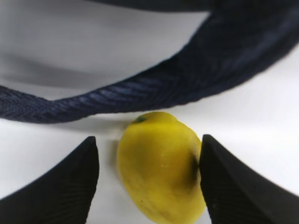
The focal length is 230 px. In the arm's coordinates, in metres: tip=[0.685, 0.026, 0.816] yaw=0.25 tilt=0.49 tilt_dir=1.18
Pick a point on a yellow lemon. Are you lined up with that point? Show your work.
Yellow lemon: pixel (159, 164)
Spot straight below the gripper: (148, 151)
Gap right in the image ≈ 0.003 m
Gap up in the image ≈ -0.005 m
Image right, in the arm's axes = (cos(yaw), sin(yaw)) = (cos(0.25), sin(0.25)) = (0.969, 0.247)
Image up, in the arm's axes = (-sin(yaw), cos(yaw)) = (-0.247, 0.969)
Move = gap right × image right + gap up × image up = 0.003 × (0.969, 0.247) + (-0.005) × (-0.247, 0.969) = (0.004, -0.004) m
New position = tip + move = (0.685, 0.026) + (0.004, -0.004) = (0.689, 0.022) m
Distance to move = √(0.004² + (-0.004)²) = 0.006 m
Lined up (within 0.02 m)? 0.006 < 0.02, so yes
